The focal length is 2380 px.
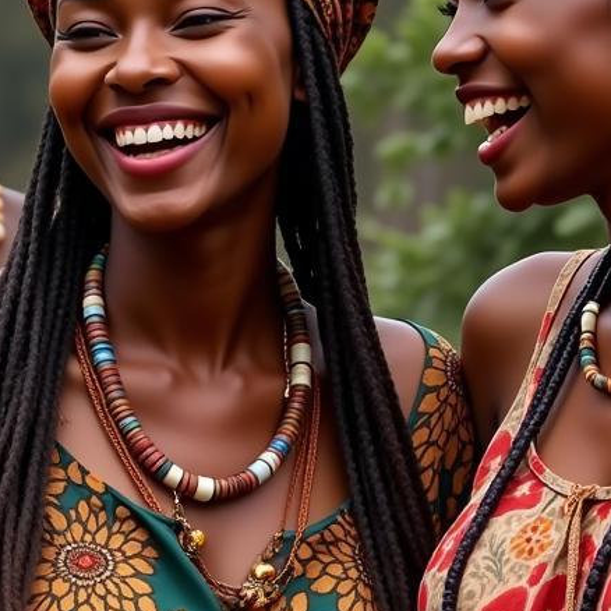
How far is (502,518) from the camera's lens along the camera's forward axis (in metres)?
3.52

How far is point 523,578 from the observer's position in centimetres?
341

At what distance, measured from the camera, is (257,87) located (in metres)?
3.70

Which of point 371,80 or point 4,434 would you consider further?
point 371,80

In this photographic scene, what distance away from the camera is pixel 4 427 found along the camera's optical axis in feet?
11.9

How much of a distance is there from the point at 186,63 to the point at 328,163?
0.37m

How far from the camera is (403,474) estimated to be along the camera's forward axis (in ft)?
12.4

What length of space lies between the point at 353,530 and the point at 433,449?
221 millimetres

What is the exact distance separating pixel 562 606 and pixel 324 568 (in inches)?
18.3

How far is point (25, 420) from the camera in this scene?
11.9ft

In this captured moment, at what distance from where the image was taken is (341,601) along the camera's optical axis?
365cm

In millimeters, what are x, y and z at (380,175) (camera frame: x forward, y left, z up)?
(29306, -915, 1602)

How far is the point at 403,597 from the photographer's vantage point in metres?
3.66

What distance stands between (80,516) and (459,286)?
452 centimetres

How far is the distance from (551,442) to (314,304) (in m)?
0.59

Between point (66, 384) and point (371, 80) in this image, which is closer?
point (66, 384)

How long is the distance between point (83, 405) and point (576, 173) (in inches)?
34.4

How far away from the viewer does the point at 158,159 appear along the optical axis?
3.66 metres

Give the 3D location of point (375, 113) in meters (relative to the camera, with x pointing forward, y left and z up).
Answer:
(8.49, -0.25, 0.68)

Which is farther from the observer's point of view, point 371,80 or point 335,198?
point 371,80

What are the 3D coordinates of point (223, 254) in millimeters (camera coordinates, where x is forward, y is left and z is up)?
(3873, 133, 83)
